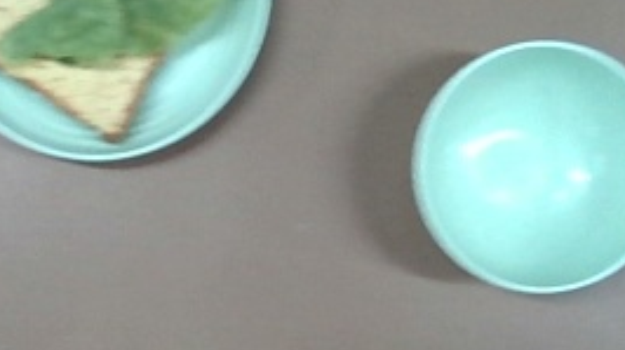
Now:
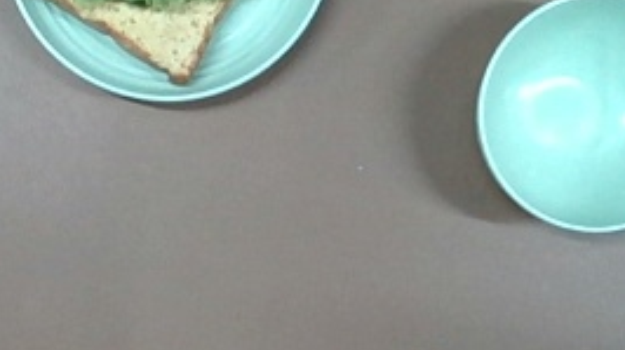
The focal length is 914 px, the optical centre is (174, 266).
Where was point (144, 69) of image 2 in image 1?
[74, 127]
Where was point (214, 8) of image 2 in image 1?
[146, 64]
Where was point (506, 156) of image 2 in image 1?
[450, 214]
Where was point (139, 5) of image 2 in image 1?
[67, 63]
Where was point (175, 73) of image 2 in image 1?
[106, 131]
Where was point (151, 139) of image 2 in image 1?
[84, 199]
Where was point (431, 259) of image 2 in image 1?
[377, 321]
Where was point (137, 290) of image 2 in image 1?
out of view
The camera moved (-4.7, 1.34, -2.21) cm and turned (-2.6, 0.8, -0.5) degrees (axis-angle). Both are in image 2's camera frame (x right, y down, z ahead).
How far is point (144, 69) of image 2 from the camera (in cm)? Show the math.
Same point in image 1: (74, 127)
Lens distortion: small
Corrected for the turn = (74, 127) rotated by (2.6, -0.8, 0.5) degrees = (62, 83)
Disparity in x = 62 - 144 = -82 px
Pixels from centre = 62 - 174 = -112 px
Depth = (focal length * move right - pixels from centre * move ahead) / disparity = (914 * (-4.7) - (-112) * (-2.21)) / (-82) = (-4295.8 - 247.52) / (-82) = -4543.32 / (-82) = 55.4 cm
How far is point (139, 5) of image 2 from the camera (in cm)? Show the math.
Same point in image 1: (67, 63)
Lens distortion: small
Corrected for the turn = (67, 63) rotated by (2.6, -0.8, 0.5) degrees = (55, 18)
Disparity in x = 55 - 139 = -84 px
Pixels from centre = 55 - 174 = -119 px
Depth = (focal length * move right - pixels from centre * move ahead) / disparity = (914 * (-4.7) - (-119) * (-2.21)) / (-84) = (-4295.8 - 262.99) / (-84) = -4558.79 / (-84) = 54.3 cm
